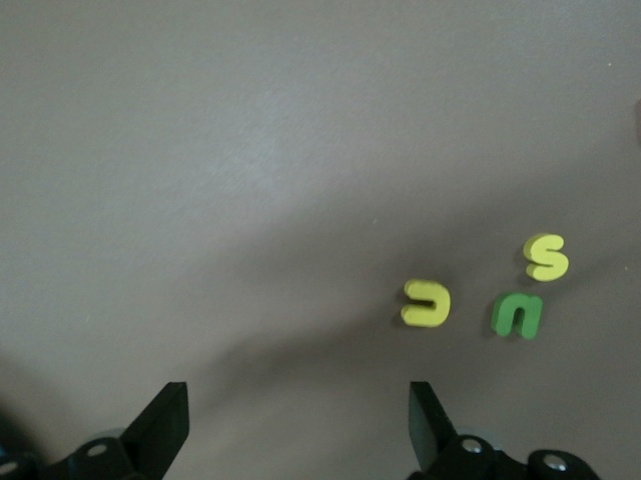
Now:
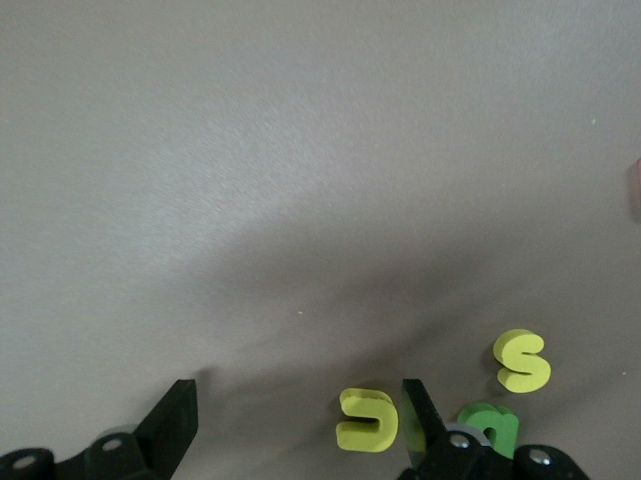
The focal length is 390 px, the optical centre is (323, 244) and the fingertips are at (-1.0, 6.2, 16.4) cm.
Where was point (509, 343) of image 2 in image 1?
[536, 242]
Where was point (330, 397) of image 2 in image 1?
[396, 287]
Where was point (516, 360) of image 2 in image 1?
[541, 255]
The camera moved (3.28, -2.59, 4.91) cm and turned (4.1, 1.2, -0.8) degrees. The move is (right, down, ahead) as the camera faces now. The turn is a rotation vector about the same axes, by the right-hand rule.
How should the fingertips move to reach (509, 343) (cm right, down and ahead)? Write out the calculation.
In image 1: (536, 242)
Lens distortion: small
With the camera's turn undone = (536, 242) rotated by (-4.1, -1.2, 0.8) degrees = (526, 273)
Shift in y = 273 − 343 = -70 px
Pixels from centre = 273 − 244 = 29 px
Depth = (focal length × move down − pixels from centre × move ahead) / shift = (390 × (-2.59) − 29 × 4.91) / (-70) = (-1010.1 − 142.39) / (-70) = -1152.49 / (-70) = 16.5 cm
Right of the camera = (x − centre x) × depth / focal length = (509 − 323) × 16.5 / 390 = 7.9 cm
Down from the camera = (y − centre y) × depth / focal length = (343 − 244) × 16.5 / 390 = 4.2 cm
Offset = (right, down, depth) − fingertips = (7.9, 4.2, 16.5) − (-1.0, 6.2, 16.4) = (8.9, -2.0, 0.1) cm
Between the fingers? no
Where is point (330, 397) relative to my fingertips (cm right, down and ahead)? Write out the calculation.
In image 1: (396, 287)
Lens distortion: small
With the camera's turn undone = (396, 287) rotated by (-4.1, -1.2, 0.8) degrees = (387, 316)
Shift in y = 316 − 397 = -81 px
Pixels from centre = 316 − 244 = 72 px
Depth = (focal length × move down − pixels from centre × move ahead) / shift = (390 × (-2.59) − 72 × 4.91) / (-81) = (-1010.1 − 353.52) / (-81) = -1363.62 / (-81) = 16.8 cm
Right of the camera = (x − centre x) × depth / focal length = (330 − 323) × 16.8 / 390 = 0.3 cm
Down from the camera = (y − centre y) × depth / focal length = (397 − 244) × 16.8 / 390 = 6.6 cm
Offset = (right, down, depth) − fingertips = (0.3, 6.6, 16.8) − (-1.0, 6.2, 16.4) = (1.3, 0.4, 0.4) cm
Between the fingers? yes
